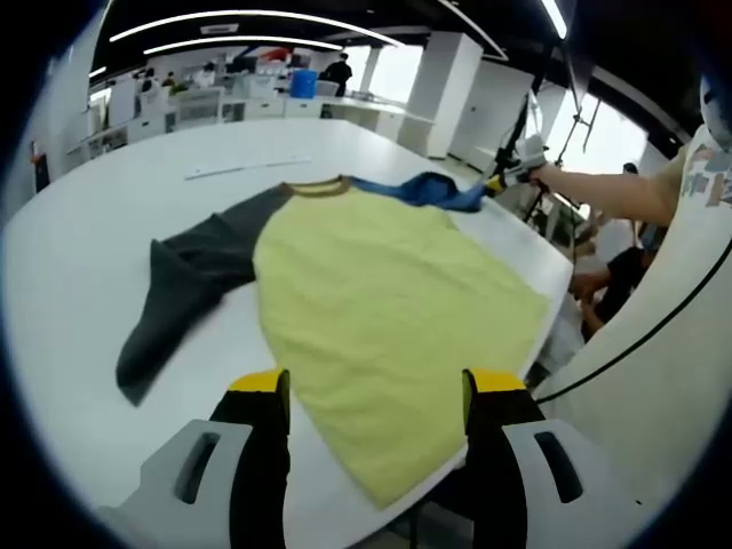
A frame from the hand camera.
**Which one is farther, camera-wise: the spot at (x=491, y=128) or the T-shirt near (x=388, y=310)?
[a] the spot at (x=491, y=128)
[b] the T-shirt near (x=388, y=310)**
[a]

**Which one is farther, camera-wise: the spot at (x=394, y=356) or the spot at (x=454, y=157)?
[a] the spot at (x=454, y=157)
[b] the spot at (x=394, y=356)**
[a]

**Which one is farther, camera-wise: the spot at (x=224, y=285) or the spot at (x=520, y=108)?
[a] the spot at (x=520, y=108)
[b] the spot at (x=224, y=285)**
[a]

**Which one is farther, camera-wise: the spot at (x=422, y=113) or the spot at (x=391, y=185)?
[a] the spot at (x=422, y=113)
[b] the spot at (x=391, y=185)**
[a]

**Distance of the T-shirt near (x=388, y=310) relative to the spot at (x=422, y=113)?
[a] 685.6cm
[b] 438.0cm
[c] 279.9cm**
[b]

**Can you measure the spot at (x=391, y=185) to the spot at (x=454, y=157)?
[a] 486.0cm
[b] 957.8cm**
[a]

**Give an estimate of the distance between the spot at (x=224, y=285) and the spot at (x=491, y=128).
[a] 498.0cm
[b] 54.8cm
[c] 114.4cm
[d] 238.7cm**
[a]

